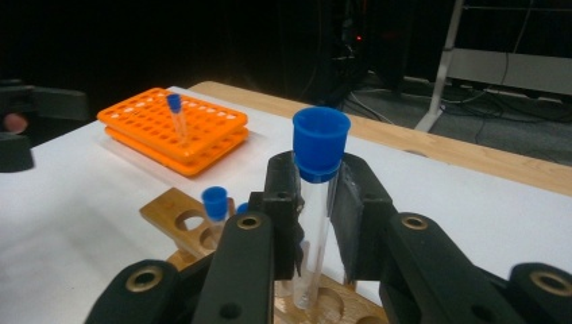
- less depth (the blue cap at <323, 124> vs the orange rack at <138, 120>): the blue cap
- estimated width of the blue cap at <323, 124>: 1.3 cm
